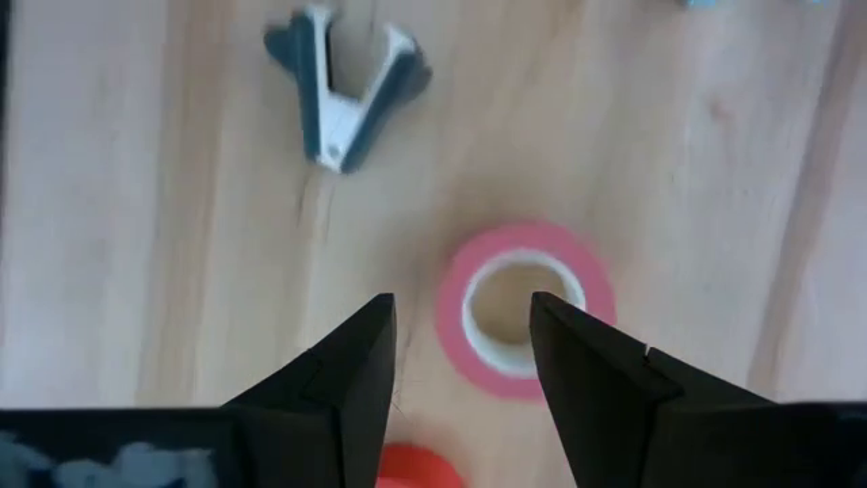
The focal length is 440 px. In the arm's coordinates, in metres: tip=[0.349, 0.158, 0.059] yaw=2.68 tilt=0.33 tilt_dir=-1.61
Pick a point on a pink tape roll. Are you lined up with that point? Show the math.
Pink tape roll: at (495, 363)
Going straight down, the gripper lands at: (480, 287)
Gap right in the image ≈ 0.005 m
Gap up in the image ≈ -0.026 m
Image right, in the arm's axes = (cos(yaw), sin(yaw)) = (cos(2.68), sin(2.68)) = (-0.895, 0.445)
Image up, in the arm's axes = (-sin(yaw), cos(yaw)) = (-0.445, -0.895)
Move = gap right × image right + gap up × image up = 0.005 × (-0.895, 0.445) + (-0.026) × (-0.445, -0.895) = (0.007, 0.025) m
Goal = tip + move = (0.349, 0.158) + (0.007, 0.025) = (0.356, 0.183) m
Length of the move = √(0.007² + 0.025²) = 0.026 m
Lined up (within 0.02 m)? 0.026 ≥ 0.02, so no
